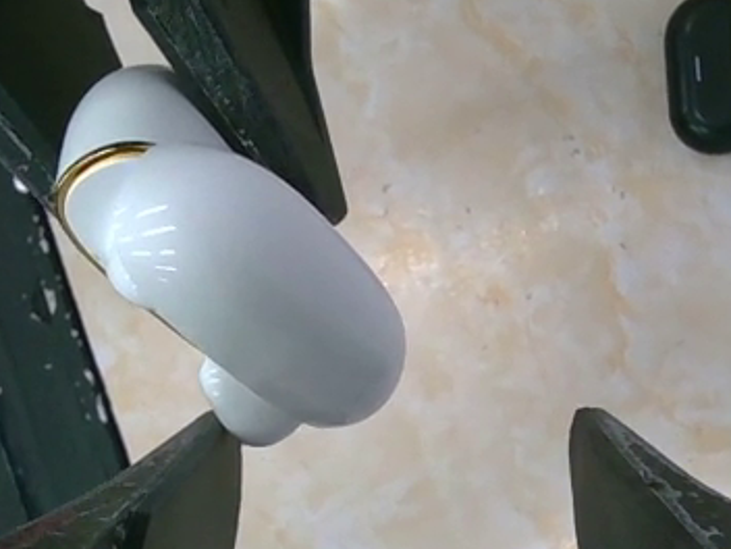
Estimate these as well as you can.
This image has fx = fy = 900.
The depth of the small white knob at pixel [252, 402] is 12.9 cm.
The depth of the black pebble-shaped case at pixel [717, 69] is 35.5 cm.
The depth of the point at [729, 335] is 37.6 cm.
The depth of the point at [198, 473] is 11.5 cm.
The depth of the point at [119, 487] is 10.8 cm.
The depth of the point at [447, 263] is 41.5 cm.
